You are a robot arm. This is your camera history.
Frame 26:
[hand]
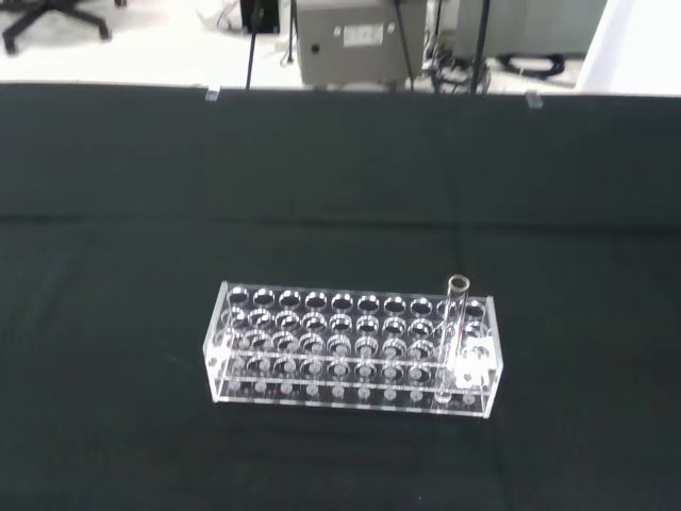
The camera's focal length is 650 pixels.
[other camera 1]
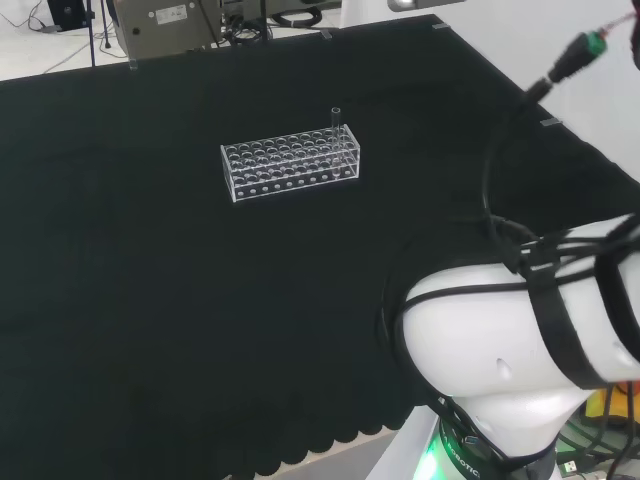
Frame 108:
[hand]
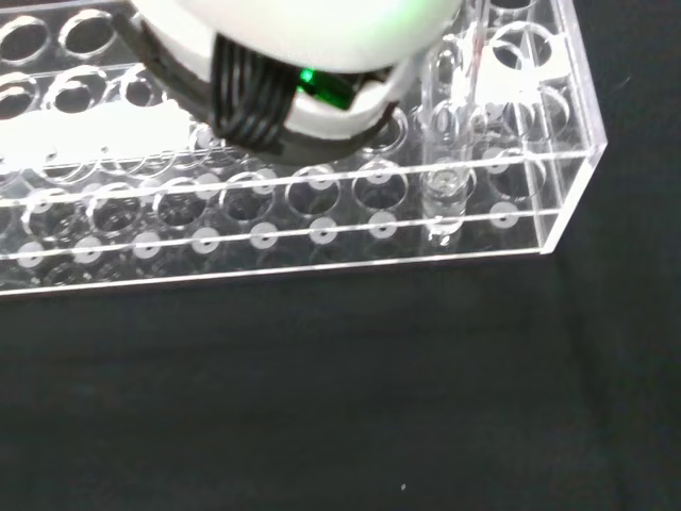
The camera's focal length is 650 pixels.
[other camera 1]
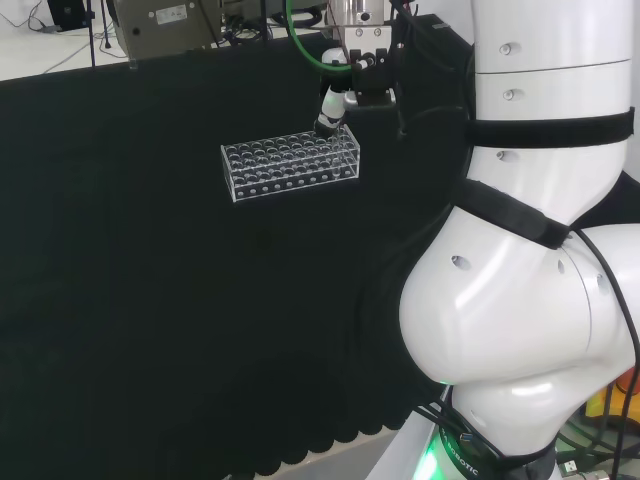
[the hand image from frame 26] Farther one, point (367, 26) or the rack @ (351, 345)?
point (367, 26)
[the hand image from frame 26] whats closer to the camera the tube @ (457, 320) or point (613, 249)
the tube @ (457, 320)
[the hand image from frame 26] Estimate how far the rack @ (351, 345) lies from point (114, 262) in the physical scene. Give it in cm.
30.6 cm
